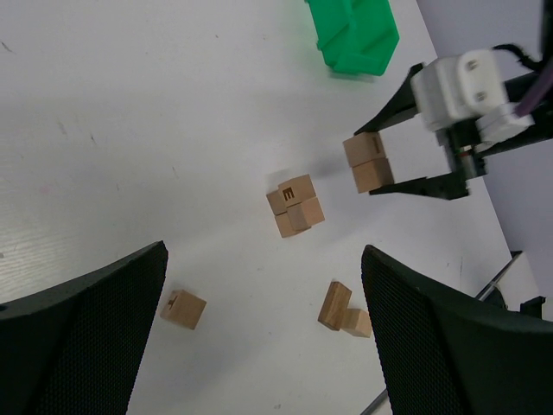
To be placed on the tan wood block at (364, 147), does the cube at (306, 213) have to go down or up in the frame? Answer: Up
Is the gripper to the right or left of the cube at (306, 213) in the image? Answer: Left
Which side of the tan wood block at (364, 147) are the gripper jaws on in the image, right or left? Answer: Left
